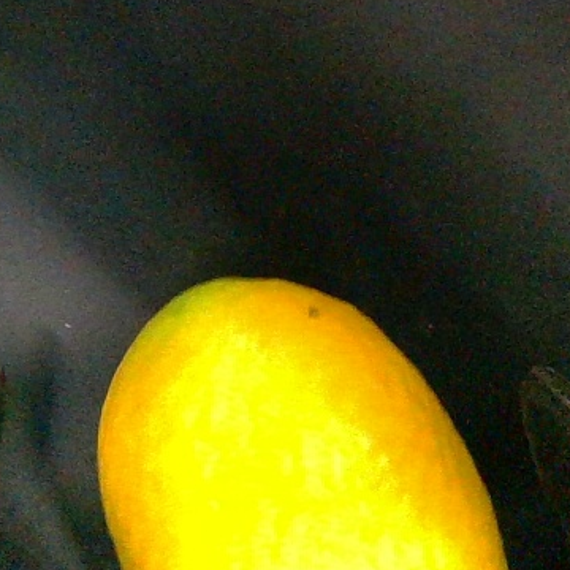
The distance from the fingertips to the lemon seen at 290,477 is 2.7 cm.
